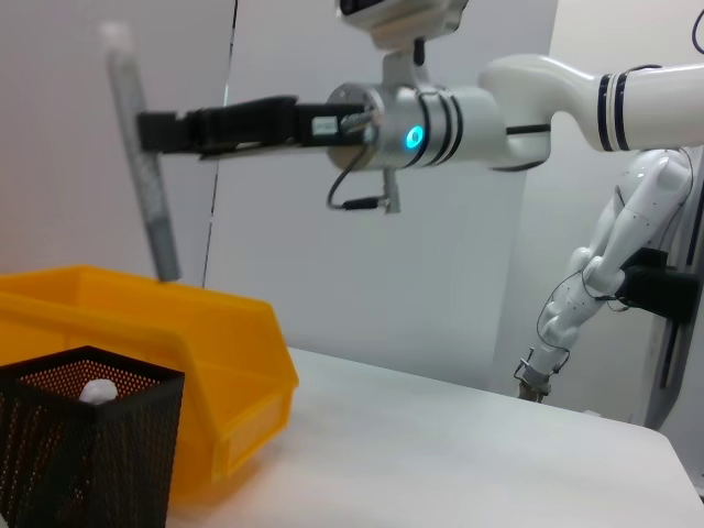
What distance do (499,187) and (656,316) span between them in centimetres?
140.3

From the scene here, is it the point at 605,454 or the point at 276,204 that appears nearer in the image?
the point at 605,454

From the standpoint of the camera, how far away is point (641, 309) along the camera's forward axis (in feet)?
6.748

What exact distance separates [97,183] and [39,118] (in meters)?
0.101

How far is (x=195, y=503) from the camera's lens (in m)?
0.457

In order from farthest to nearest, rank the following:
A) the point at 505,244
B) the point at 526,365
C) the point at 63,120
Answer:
the point at 526,365
the point at 505,244
the point at 63,120

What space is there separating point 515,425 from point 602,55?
6.281ft

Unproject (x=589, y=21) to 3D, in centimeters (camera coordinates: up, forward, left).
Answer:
(81.9, 225.7, -81.5)

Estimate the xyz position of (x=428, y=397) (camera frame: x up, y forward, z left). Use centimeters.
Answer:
(-14.8, 75.4, -9.4)

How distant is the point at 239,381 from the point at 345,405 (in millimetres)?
176

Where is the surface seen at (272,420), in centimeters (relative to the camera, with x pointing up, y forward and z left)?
(-11.8, 51.5, 5.5)

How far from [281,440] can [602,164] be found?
2.048 metres

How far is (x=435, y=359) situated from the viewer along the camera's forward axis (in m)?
0.871

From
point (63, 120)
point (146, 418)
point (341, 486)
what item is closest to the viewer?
point (146, 418)

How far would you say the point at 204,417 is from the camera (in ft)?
1.365

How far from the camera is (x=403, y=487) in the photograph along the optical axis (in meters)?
0.525

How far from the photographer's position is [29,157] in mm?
576

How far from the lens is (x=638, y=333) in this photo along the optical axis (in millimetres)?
2128

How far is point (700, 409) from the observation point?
6.174ft

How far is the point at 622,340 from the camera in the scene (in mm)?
2180

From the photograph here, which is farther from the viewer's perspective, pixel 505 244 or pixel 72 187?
pixel 505 244

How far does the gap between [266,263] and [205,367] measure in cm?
35.1

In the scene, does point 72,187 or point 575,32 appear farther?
point 575,32
